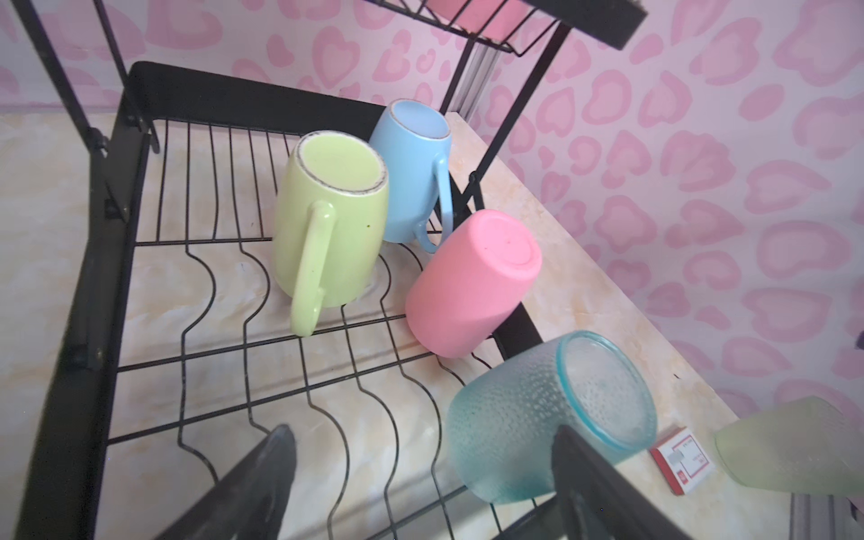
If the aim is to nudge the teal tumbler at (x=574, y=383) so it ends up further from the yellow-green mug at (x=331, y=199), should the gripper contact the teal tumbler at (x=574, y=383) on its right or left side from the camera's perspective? left
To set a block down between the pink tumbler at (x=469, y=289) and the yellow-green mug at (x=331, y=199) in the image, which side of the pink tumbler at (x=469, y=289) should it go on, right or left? left
